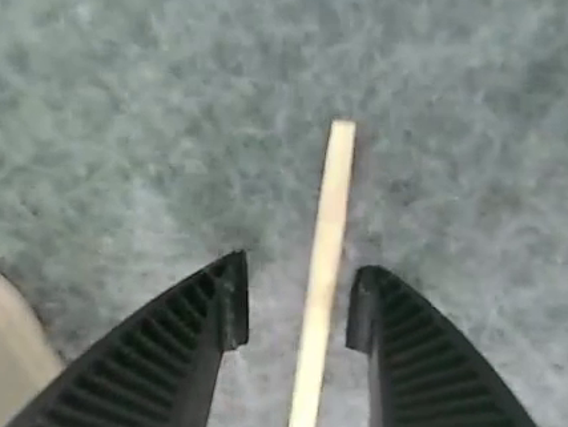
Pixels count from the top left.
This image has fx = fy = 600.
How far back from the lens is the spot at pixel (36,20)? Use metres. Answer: 0.117m
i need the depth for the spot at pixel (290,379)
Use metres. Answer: 0.138m
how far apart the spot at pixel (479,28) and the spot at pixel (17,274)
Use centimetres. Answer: 11.1cm
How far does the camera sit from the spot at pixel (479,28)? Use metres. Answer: 0.106m
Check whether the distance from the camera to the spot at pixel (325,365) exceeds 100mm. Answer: Yes
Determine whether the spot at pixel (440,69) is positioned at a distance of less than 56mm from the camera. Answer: No
